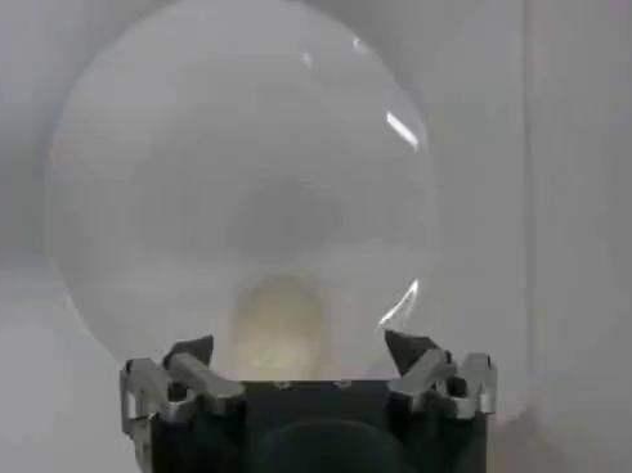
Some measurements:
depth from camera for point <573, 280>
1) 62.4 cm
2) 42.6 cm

2

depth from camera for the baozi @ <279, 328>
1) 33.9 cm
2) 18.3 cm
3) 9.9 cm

1

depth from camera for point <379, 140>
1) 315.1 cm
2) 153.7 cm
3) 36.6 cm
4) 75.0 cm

3

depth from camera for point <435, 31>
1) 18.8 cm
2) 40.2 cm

2

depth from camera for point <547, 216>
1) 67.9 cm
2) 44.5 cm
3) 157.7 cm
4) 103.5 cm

2

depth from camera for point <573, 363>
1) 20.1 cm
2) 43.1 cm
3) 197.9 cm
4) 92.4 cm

2

